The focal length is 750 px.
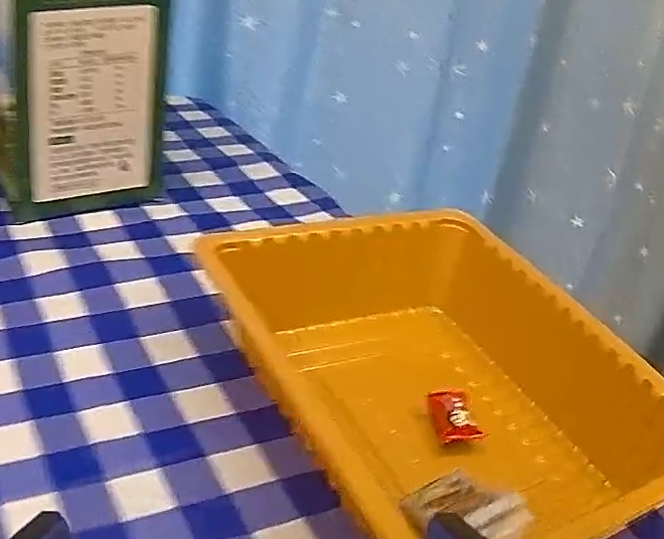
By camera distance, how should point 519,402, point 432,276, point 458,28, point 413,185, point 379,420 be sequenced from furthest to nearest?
1. point 413,185
2. point 458,28
3. point 432,276
4. point 519,402
5. point 379,420

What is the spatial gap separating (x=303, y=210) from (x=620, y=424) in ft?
1.065

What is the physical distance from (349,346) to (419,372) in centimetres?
4.8

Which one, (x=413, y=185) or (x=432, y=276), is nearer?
(x=432, y=276)

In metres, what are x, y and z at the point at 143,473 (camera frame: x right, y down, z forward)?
(-0.094, 0.102, 0.361)

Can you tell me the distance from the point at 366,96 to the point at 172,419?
655mm

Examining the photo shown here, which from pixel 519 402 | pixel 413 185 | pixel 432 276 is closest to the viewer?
pixel 519 402

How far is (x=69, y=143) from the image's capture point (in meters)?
0.535

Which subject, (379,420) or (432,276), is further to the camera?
(432,276)

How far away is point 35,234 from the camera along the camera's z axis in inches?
21.08

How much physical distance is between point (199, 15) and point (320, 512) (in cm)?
67.5

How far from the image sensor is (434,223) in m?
0.522

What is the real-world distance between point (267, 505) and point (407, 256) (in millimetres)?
219

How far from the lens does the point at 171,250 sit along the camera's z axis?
54.0cm

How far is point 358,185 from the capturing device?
103.4 cm

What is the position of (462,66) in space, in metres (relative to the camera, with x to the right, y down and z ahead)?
(0.180, -0.278, 0.997)

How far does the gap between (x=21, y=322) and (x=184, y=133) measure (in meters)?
0.353

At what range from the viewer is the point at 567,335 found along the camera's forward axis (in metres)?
0.449

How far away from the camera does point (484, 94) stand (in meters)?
1.037

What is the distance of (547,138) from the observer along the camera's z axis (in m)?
1.053

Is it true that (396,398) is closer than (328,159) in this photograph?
Yes

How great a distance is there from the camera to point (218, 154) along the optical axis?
2.330 feet

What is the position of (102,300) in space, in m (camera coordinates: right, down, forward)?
(-0.149, 0.019, 0.476)
